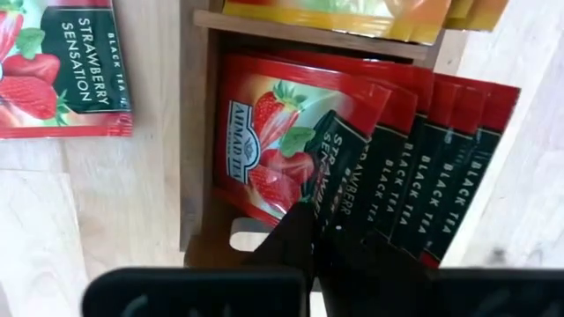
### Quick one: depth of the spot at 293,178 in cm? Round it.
roughly 10 centimetres

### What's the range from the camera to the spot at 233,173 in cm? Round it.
roughly 11 centimetres

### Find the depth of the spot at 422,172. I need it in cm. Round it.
roughly 8 centimetres

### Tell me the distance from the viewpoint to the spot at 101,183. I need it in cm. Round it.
roughly 15 centimetres

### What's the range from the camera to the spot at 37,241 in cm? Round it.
roughly 16 centimetres

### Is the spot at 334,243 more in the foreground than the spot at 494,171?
yes

